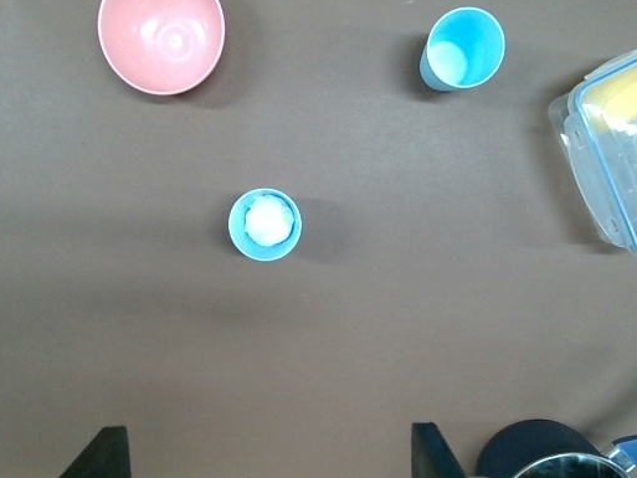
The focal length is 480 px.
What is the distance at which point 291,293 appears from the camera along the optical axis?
0.589m

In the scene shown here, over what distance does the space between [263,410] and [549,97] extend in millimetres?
510

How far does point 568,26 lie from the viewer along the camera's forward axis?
0.548 meters

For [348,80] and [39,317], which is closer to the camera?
[348,80]

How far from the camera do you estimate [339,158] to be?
0.567 meters

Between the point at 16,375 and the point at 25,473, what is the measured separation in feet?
0.465

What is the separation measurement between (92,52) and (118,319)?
0.319m

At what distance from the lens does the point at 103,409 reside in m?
0.609

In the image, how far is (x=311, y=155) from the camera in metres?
0.567

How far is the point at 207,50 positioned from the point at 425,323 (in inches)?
16.03

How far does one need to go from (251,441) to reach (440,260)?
0.336 m

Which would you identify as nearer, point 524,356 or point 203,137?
point 203,137

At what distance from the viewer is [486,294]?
0.589 meters

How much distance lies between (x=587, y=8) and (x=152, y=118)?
506 millimetres

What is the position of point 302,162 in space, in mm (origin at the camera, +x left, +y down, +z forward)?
(19, -90, 568)

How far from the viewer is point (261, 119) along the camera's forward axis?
0.561 metres

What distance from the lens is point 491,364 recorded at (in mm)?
602

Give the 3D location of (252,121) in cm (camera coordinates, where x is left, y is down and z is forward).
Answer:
(7.7, -13.7, 56.1)

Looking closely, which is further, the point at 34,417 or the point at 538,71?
the point at 34,417

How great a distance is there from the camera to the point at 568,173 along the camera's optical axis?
0.570 metres

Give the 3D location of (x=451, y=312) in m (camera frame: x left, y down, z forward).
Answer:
(-0.163, 0.090, 0.592)
